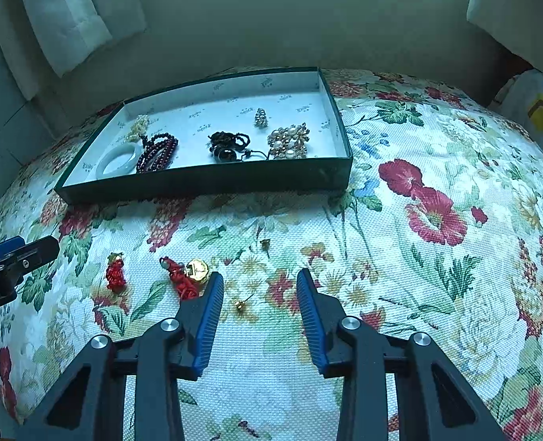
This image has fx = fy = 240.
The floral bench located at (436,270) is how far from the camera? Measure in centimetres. 14.5 centimetres
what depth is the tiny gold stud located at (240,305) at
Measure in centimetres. 14.7 centimetres
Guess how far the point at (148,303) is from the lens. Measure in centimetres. 15.5 centimetres
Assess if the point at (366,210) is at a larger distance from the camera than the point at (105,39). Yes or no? no
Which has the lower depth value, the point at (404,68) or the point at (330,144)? the point at (330,144)
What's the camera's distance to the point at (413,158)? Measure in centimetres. 21.4 centimetres
